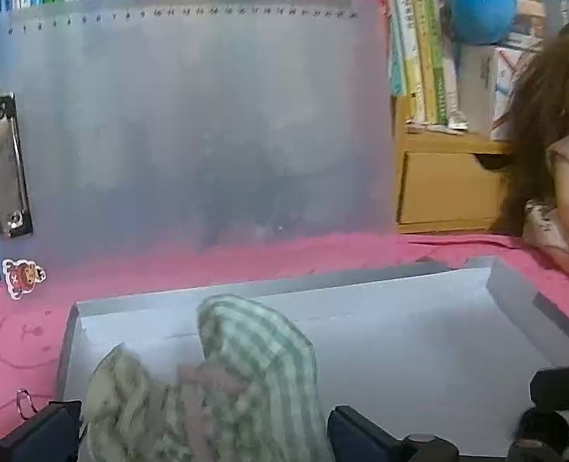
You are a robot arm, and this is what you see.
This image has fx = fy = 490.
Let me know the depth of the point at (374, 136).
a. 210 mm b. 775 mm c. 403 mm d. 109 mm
c.
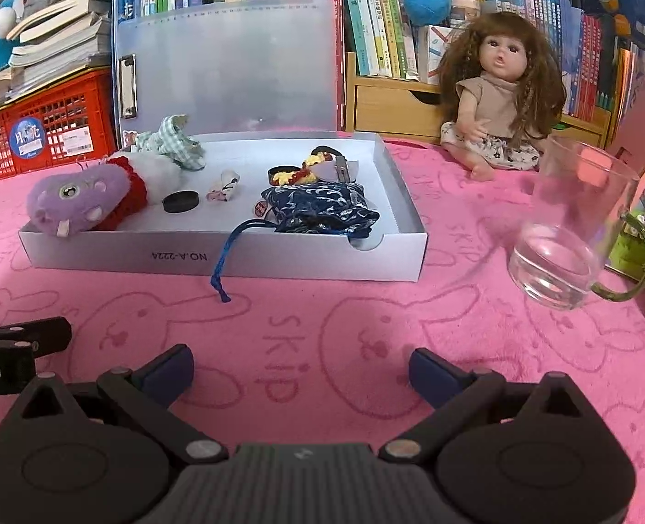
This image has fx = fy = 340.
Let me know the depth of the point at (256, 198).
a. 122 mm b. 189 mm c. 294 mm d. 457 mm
c.
